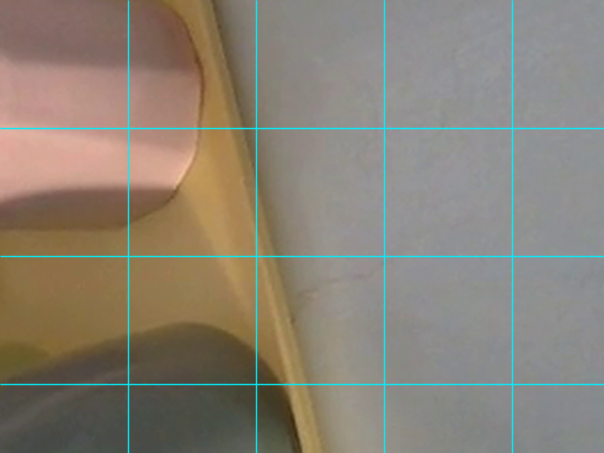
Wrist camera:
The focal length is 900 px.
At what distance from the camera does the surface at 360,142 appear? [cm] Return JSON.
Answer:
{"result_cm": 26.4}
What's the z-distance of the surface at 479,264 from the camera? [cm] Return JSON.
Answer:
{"result_cm": 24.9}
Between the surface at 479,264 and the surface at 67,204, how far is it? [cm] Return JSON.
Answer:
{"result_cm": 11.5}
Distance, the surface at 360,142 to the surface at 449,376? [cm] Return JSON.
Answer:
{"result_cm": 6.9}
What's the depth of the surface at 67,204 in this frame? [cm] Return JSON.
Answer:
{"result_cm": 25.6}
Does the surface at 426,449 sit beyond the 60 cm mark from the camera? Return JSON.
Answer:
{"result": false}
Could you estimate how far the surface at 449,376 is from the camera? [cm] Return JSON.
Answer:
{"result_cm": 25.4}
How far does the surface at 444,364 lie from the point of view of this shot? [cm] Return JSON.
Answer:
{"result_cm": 25.4}
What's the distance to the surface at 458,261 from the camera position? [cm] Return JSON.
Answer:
{"result_cm": 25.2}
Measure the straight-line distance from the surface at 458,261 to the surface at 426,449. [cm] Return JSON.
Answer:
{"result_cm": 5.3}
